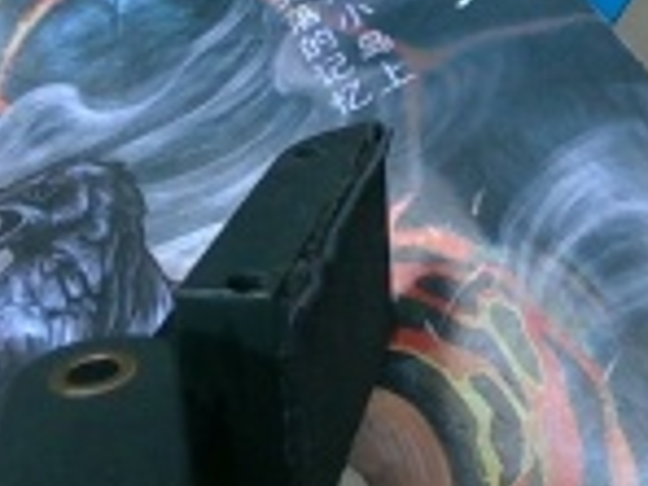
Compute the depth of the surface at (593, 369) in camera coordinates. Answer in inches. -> Estimated at 3.3 inches.
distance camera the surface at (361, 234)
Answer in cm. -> I'd say 8.2 centimeters.
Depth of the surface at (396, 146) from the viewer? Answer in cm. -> Its depth is about 10.3 centimeters.
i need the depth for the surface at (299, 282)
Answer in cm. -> The surface at (299, 282) sits about 7.0 centimeters away.
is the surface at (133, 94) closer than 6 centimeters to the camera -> No
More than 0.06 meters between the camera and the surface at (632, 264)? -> Yes
